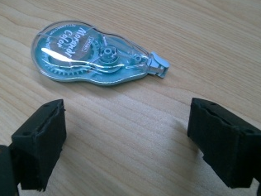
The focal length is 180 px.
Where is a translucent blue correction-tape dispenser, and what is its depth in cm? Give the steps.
Pixel: (96, 60)
Edges: (31, 47), (166, 61)
Apparent size = √((166 − 31)² + (61 − 47)²) = 136 px
Actual size ≈ 9.2 cm
Distance from the camera = focal length × actual size ÷ apparent size = 180 × 9.2 ÷ 136 = 12.2 cm
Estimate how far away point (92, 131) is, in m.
0.106
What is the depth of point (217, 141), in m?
0.069
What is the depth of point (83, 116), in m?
0.111
